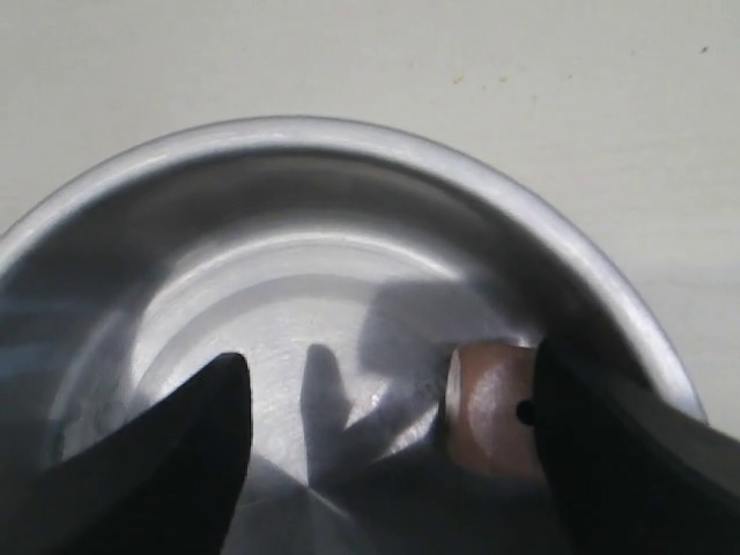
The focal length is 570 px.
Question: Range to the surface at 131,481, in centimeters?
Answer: Estimated at 6.9 centimeters.

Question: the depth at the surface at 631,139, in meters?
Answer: Approximately 0.170 meters.

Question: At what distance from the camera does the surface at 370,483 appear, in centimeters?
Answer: Roughly 15.6 centimeters from the viewpoint.

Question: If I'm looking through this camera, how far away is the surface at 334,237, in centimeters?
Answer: Maybe 16.6 centimeters.

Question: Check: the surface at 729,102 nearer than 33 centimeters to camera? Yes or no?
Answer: yes

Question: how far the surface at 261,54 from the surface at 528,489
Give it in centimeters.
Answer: The distance is about 15.0 centimeters.

